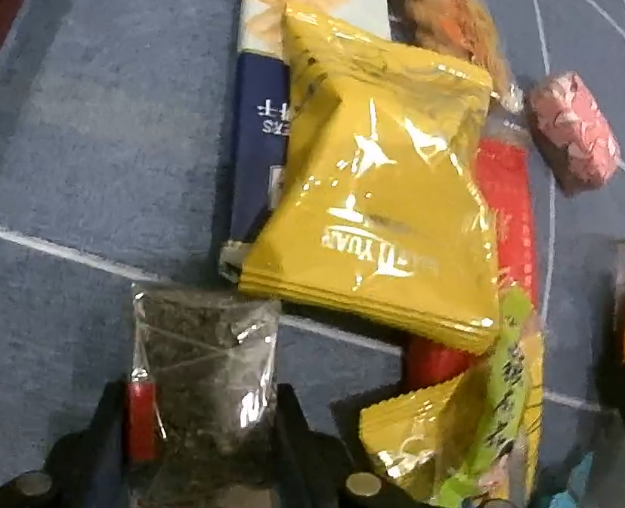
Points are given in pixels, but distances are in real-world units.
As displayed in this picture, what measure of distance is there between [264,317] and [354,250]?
0.090 feet

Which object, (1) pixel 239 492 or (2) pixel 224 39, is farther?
(2) pixel 224 39

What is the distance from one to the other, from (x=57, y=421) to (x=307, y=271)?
0.083m

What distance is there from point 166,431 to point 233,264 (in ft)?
0.156

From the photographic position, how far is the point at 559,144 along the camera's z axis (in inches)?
7.49

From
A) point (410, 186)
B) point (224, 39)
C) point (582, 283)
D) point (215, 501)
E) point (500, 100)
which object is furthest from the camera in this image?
point (582, 283)

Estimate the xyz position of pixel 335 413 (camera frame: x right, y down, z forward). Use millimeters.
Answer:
(9, 50, 142)

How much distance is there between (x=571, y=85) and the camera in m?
0.181

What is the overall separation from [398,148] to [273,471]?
8.6 centimetres

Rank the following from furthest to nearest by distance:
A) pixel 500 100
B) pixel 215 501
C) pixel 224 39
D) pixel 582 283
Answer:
pixel 582 283, pixel 500 100, pixel 224 39, pixel 215 501

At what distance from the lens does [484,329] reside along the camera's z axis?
0.425ft

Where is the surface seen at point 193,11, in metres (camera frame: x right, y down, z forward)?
(-0.038, -0.087, 0.146)

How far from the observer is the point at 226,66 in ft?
0.481

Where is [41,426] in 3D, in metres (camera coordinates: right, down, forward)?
(-0.075, 0.051, 0.110)

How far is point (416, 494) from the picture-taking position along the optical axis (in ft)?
0.402

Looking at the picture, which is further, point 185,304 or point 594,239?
point 594,239

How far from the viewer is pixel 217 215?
5.43 inches

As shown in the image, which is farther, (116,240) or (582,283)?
(582,283)

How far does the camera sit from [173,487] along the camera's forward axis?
0.316 feet

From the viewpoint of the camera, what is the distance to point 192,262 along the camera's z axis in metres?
0.133

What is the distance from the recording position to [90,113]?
0.421 feet

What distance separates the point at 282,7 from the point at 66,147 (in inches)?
3.34

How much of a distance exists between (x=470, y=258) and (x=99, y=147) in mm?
114
